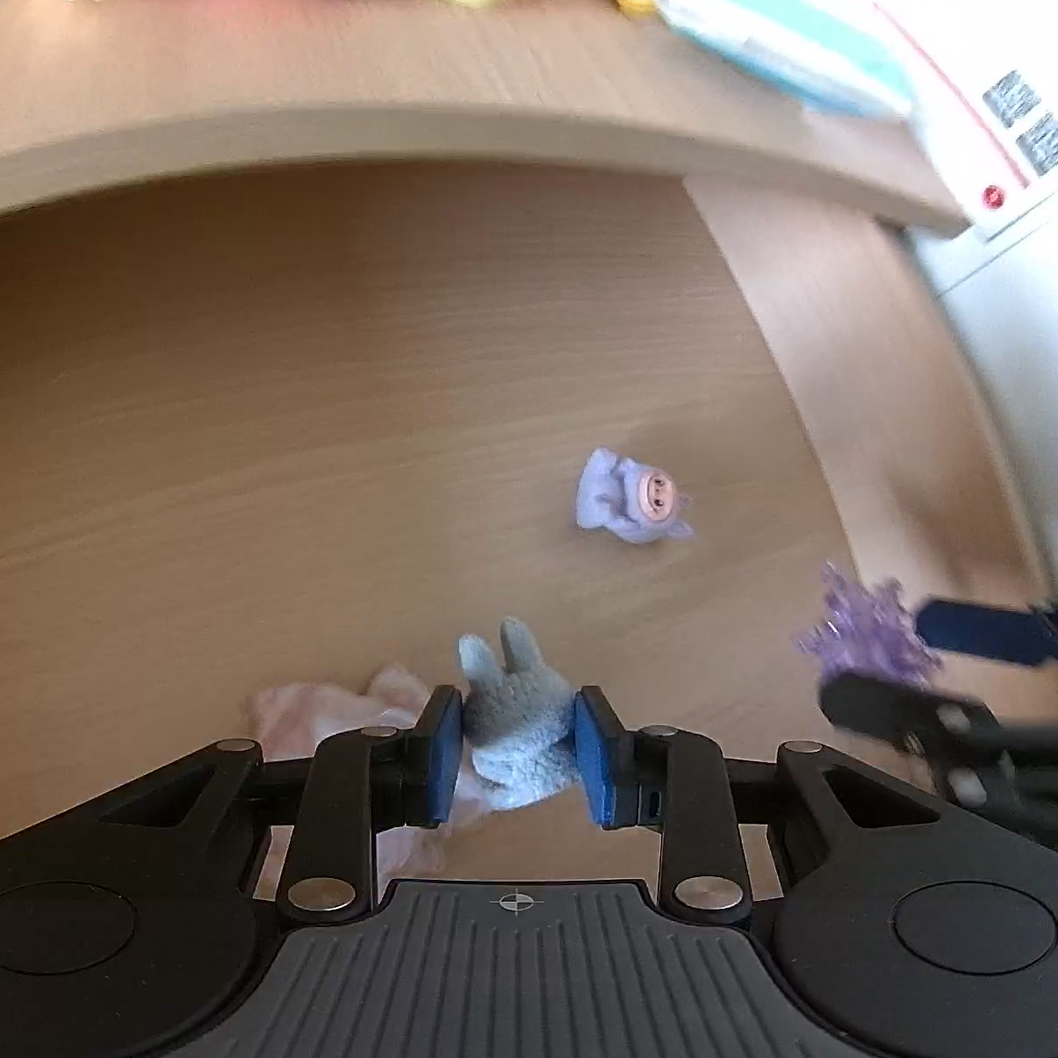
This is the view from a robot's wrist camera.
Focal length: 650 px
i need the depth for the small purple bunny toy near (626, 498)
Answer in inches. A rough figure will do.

About 10 inches

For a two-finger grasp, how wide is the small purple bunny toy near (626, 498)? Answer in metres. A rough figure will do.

About 0.04 metres

